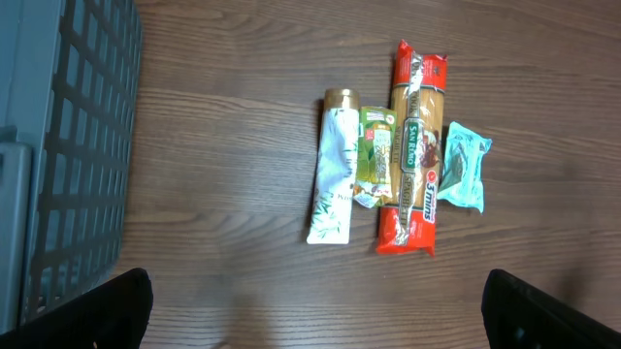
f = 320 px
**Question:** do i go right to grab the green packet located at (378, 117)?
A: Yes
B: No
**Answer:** A: Yes

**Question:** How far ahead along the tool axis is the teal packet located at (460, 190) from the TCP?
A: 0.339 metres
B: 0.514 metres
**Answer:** A: 0.339 metres

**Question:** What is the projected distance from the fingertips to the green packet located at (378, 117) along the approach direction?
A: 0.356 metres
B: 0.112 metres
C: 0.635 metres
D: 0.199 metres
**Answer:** A: 0.356 metres

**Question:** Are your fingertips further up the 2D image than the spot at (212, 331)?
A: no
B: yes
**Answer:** B: yes

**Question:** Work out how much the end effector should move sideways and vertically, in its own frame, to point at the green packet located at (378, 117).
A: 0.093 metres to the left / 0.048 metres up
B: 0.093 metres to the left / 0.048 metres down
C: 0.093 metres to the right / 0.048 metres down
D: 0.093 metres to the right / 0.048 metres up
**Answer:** C: 0.093 metres to the right / 0.048 metres down

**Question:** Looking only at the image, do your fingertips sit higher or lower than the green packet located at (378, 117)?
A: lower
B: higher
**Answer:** A: lower

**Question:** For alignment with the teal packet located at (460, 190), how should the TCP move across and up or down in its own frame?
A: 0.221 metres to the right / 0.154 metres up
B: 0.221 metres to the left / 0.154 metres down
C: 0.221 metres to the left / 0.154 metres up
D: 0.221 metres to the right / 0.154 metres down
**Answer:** D: 0.221 metres to the right / 0.154 metres down

